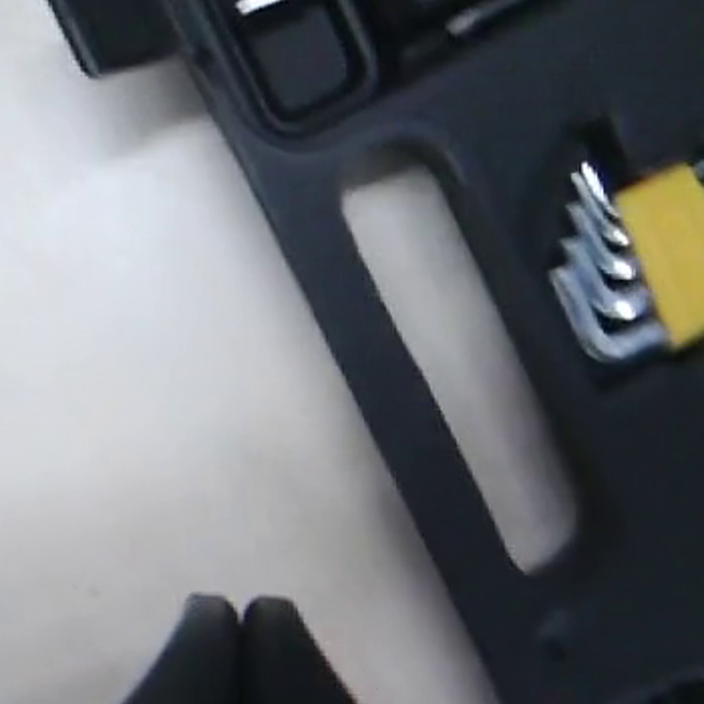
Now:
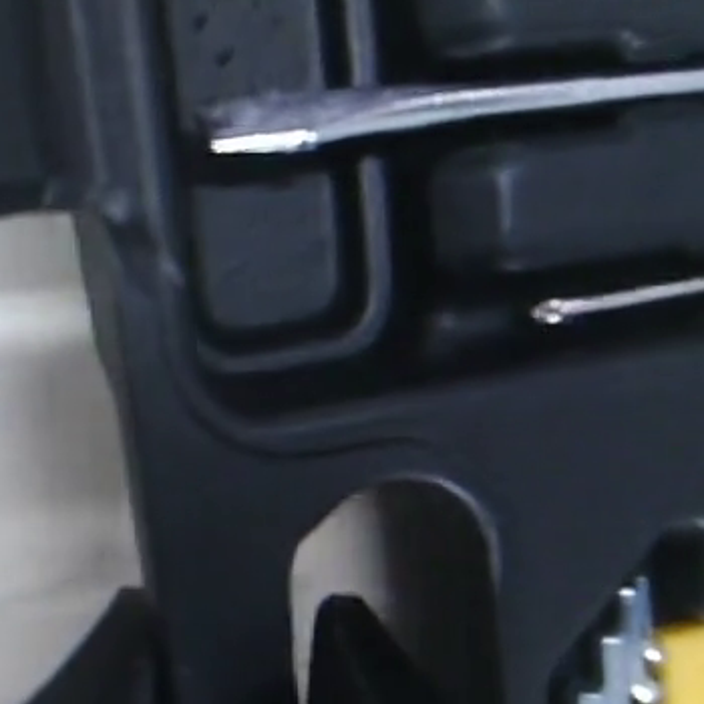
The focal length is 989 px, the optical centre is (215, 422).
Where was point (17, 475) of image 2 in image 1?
[221, 297]
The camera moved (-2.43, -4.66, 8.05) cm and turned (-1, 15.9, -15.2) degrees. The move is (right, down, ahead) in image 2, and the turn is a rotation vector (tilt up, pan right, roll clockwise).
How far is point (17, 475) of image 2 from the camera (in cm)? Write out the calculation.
Match in image 1: (221, 297)
Lens distortion: small
With the camera's turn undone = (221, 297) rotated by (1, -15.9, 15.2) degrees = (-20, 244)
Disparity in y = 244 - 475 = -231 px
Pixels from centre = 244 - 422 = -178 px
Depth = (focal length × move down - pixels from centre × move ahead) / disparity = (989 × (-4.66) - (-178) × 8.05) / (-231) = (-4608.74 - (-1432.9)) / (-231) = -3175.84 / (-231) = 13.7 cm
